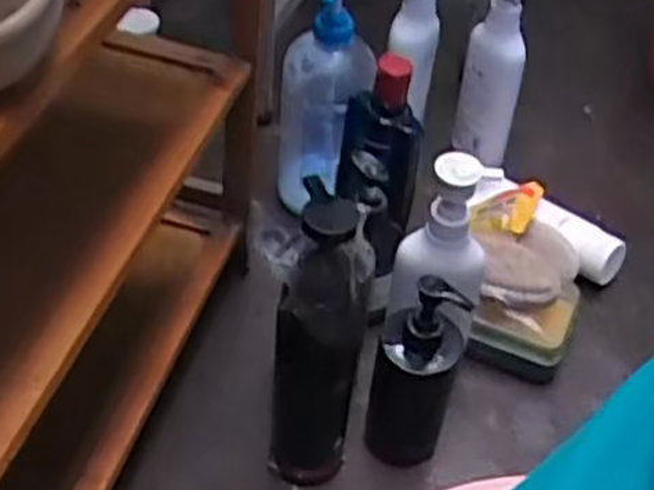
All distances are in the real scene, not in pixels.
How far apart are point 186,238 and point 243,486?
0.227 metres

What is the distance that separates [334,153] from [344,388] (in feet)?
0.890

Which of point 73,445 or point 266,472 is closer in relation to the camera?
point 73,445

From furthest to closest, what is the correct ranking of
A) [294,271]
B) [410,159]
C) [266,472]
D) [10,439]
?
[410,159], [266,472], [294,271], [10,439]

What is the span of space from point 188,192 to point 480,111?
0.347m

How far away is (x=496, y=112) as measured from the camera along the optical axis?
100.0 centimetres

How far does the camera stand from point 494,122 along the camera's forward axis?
3.314 ft

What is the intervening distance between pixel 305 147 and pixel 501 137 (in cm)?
24.4

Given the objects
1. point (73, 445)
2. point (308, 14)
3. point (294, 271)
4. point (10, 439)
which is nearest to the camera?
point (10, 439)

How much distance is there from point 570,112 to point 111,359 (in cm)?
69.1

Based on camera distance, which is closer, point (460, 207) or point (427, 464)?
point (460, 207)

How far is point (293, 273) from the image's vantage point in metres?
0.590

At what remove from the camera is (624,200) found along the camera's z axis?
115.0cm

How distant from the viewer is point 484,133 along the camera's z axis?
3.315 ft

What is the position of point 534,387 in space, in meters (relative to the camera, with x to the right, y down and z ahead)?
(0.189, 0.129, 0.842)

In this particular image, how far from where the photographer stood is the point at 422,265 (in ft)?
2.398

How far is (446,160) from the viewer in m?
0.671

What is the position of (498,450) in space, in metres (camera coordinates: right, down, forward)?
(0.148, 0.178, 0.800)

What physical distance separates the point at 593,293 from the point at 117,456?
18.90 inches

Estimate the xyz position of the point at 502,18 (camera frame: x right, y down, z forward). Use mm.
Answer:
(176, -226, 921)

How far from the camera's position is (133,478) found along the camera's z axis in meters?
0.731

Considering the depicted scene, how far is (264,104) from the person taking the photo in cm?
102.0
